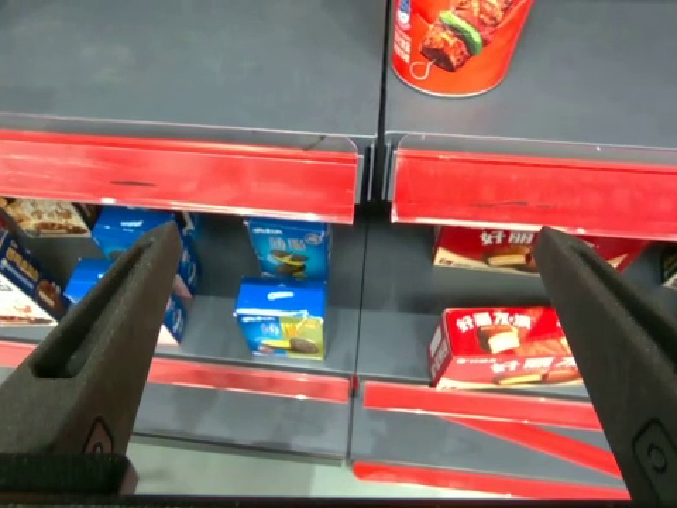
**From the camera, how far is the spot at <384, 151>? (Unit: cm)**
25.9

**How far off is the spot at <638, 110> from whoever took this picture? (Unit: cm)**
26.3

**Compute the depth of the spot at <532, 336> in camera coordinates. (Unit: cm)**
52.3

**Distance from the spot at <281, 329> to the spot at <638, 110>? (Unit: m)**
0.410

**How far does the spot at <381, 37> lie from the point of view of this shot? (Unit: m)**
0.300

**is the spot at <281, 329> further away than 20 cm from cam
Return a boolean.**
True

